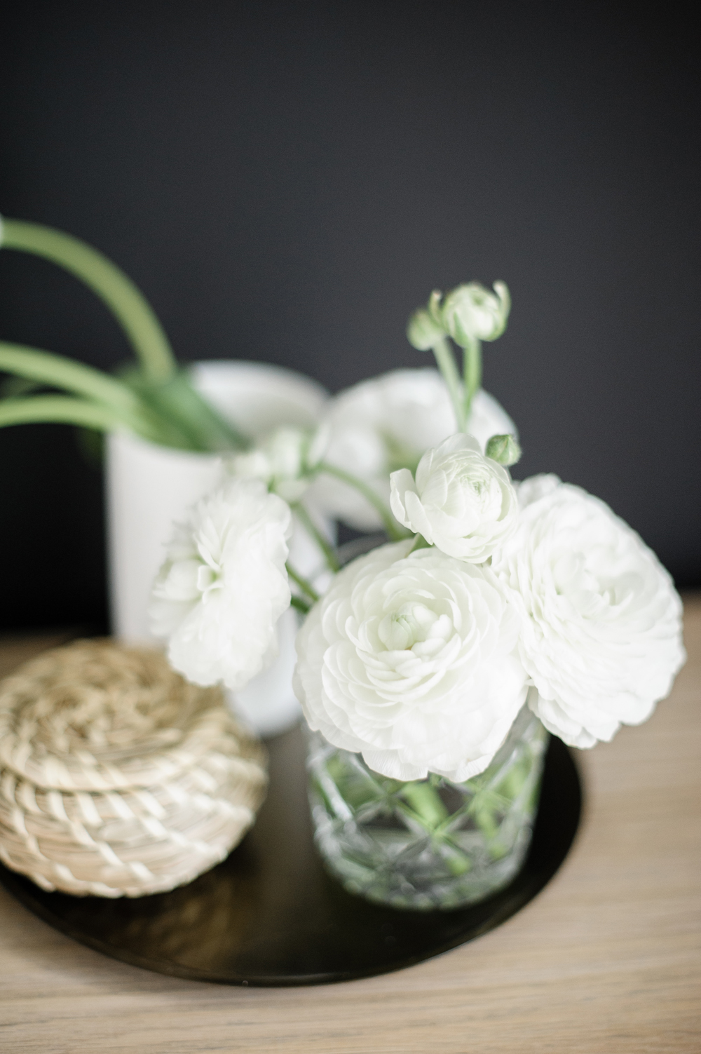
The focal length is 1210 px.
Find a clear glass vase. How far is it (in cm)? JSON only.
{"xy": [427, 823], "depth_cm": 42.0}
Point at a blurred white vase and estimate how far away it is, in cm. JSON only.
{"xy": [178, 488], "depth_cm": 48.1}
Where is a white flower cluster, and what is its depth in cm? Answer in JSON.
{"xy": [426, 590], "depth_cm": 35.1}
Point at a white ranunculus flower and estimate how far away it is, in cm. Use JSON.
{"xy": [589, 612], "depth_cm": 36.0}
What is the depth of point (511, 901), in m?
0.434
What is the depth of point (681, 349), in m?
0.600
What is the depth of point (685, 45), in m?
0.538
